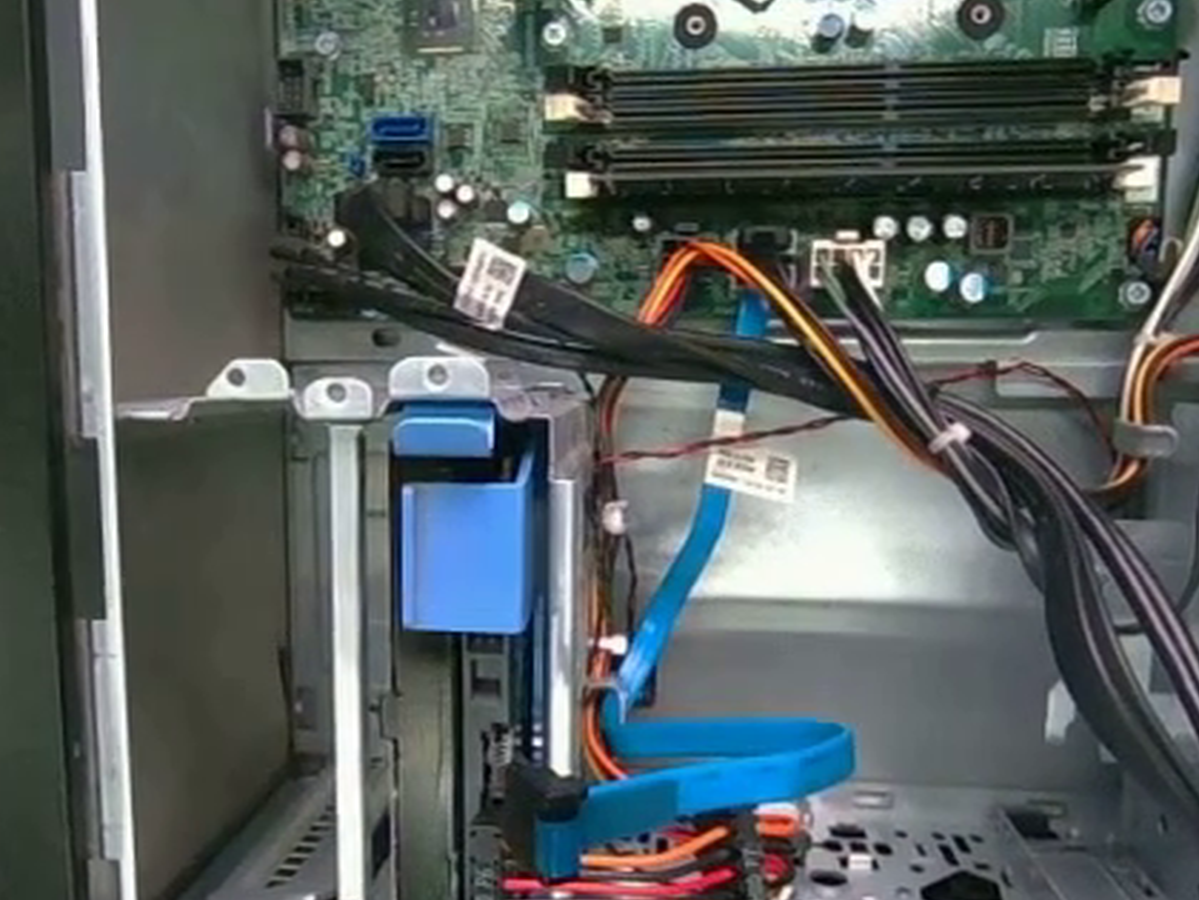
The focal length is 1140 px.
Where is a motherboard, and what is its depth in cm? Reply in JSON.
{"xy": [874, 38], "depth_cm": 30.6}
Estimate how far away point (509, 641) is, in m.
0.20
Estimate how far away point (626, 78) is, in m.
0.31
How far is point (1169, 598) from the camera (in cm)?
23.9
